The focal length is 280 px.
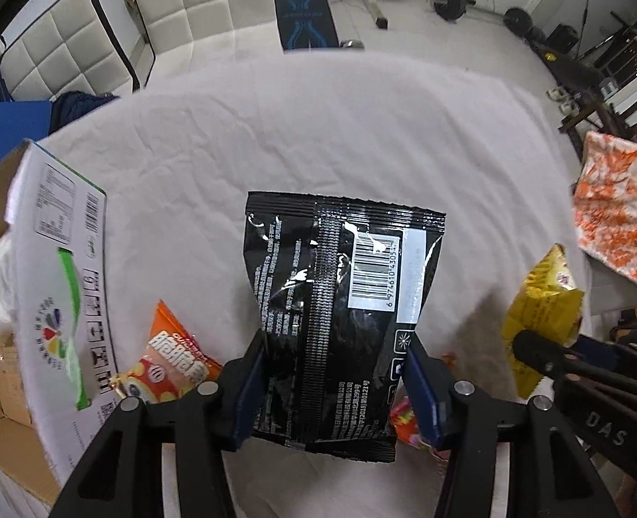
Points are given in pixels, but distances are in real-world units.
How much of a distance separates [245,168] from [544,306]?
22.9 centimetres

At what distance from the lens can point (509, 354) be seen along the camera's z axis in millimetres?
145

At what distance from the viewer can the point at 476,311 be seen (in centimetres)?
19.5

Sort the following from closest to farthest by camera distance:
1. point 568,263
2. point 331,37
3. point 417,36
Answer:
1. point 568,263
2. point 331,37
3. point 417,36

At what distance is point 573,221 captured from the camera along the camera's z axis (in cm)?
21.4

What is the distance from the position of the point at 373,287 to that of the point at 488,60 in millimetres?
2031

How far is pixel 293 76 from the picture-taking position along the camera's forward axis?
220 mm

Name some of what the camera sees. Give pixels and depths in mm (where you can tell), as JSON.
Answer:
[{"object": "white-clothed table", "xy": [332, 133], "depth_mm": 214}, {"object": "open cardboard box", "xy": [54, 270]}, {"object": "orange bag", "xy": [173, 361], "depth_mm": 151}]

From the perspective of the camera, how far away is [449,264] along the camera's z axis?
201 millimetres

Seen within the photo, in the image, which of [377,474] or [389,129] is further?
[389,129]

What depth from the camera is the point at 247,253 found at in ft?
0.365

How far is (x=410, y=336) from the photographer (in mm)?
103

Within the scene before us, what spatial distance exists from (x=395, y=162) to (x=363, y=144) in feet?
0.100

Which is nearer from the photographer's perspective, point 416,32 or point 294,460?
point 294,460

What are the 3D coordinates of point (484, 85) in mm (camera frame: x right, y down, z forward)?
(194, -208, 238)

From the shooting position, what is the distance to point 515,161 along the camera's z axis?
22.1 cm

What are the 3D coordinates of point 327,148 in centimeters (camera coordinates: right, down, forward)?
(0.7, -8.9, 21.2)

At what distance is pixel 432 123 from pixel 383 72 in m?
0.073
